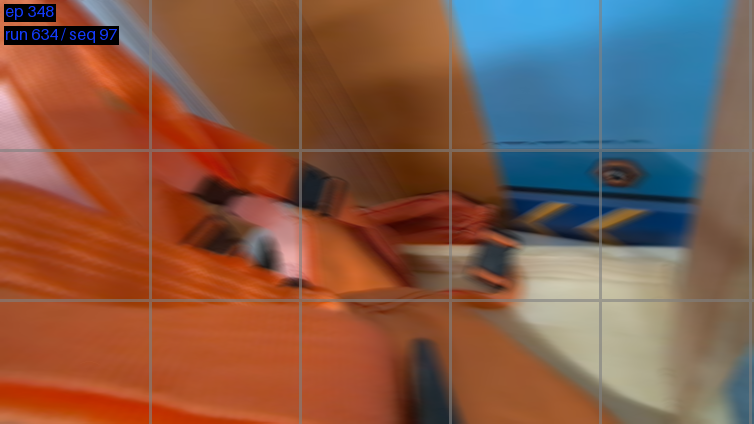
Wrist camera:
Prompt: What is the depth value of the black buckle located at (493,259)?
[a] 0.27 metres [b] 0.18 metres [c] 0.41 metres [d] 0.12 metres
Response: [c] 0.41 metres

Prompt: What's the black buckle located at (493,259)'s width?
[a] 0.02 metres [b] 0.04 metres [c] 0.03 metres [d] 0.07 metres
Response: [b] 0.04 metres

